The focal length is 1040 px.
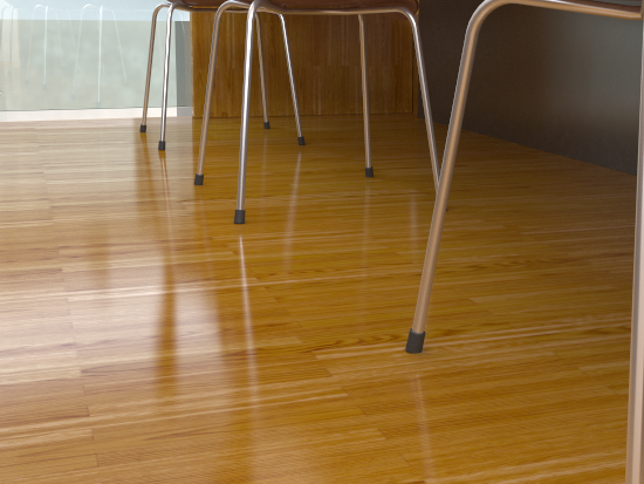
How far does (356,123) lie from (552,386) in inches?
93.1

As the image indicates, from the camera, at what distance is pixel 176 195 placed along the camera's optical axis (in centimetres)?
200

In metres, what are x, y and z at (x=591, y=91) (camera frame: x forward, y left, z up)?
(2.37, -0.63, 0.35)

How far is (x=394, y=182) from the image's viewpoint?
2141 mm

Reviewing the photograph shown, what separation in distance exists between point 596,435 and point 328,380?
26 cm

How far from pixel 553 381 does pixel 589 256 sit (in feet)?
1.77

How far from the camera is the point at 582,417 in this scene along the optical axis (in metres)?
0.89

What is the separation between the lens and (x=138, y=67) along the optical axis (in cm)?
338

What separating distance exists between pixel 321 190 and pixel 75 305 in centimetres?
85

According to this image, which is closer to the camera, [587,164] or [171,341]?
[171,341]

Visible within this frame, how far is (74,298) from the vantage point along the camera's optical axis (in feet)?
4.24

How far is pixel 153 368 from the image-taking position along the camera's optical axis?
104cm

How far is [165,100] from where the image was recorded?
2.64 metres

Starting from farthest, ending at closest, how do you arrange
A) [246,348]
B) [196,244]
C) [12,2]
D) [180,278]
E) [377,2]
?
[12,2]
[377,2]
[196,244]
[180,278]
[246,348]

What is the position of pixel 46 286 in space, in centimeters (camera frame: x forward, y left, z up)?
(135, 34, -5)

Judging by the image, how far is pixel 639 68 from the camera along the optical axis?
7.14 ft

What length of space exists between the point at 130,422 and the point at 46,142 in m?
2.01

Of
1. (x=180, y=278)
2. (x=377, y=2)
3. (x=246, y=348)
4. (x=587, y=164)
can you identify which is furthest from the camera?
(x=587, y=164)

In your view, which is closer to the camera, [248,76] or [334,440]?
[334,440]

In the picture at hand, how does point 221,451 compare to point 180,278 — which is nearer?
point 221,451

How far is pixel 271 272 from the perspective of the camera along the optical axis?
4.62 feet

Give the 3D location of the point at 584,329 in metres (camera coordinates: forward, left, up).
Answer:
(1.14, -0.29, -0.10)

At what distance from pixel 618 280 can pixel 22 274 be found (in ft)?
2.57
